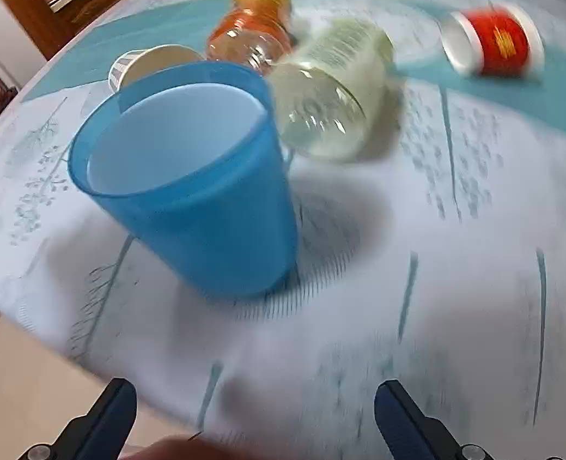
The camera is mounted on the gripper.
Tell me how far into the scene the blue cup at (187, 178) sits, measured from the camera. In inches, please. That's 3.5 inches.
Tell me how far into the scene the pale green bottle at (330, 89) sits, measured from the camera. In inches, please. That's 6.4 inches.
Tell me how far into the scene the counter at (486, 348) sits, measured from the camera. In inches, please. That's 5.5 inches.
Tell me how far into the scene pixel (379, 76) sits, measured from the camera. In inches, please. That's 7.9 inches.
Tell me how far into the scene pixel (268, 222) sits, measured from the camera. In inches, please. That's 5.1 inches.
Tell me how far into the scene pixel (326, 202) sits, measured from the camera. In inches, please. That's 7.7 inches.
